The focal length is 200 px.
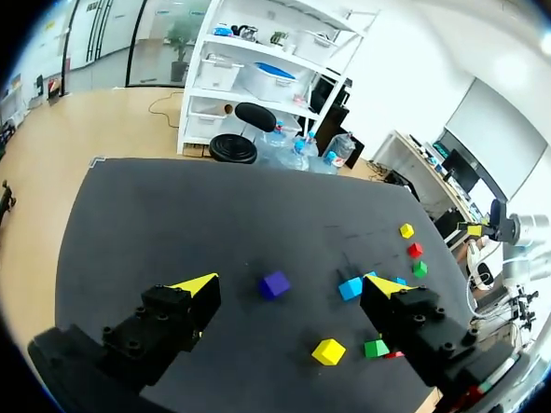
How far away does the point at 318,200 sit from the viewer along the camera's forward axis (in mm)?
465

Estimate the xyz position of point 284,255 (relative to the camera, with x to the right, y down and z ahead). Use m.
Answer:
(0.015, 0.085, 0.330)

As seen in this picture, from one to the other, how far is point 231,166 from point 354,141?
208.3 cm

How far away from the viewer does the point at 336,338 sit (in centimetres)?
25.0

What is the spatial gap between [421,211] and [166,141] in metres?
1.977

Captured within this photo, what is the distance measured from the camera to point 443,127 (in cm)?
231.4

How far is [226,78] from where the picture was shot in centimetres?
113.9

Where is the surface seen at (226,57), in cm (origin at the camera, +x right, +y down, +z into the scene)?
(-36.5, -103.0, 104.4)

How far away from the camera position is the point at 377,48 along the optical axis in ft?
4.964

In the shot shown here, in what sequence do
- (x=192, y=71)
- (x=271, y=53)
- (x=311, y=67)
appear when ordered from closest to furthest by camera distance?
(x=192, y=71)
(x=271, y=53)
(x=311, y=67)

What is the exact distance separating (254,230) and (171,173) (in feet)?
0.671

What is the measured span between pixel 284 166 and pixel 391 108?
207.6cm

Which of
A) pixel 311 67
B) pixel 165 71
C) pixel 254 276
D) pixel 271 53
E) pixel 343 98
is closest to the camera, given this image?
pixel 254 276

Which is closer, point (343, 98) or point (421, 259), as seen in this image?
point (421, 259)

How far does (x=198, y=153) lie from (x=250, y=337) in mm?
1590

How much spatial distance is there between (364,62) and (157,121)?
2.416m

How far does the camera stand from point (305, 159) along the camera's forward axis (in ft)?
4.432

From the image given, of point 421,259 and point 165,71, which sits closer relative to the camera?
point 421,259

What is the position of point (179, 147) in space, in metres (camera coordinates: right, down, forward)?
(-0.806, -0.483, 1.447)

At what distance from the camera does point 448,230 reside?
1723 mm

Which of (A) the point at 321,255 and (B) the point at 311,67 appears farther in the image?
(B) the point at 311,67

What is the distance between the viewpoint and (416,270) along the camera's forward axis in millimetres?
404

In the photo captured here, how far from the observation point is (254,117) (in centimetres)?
116.7
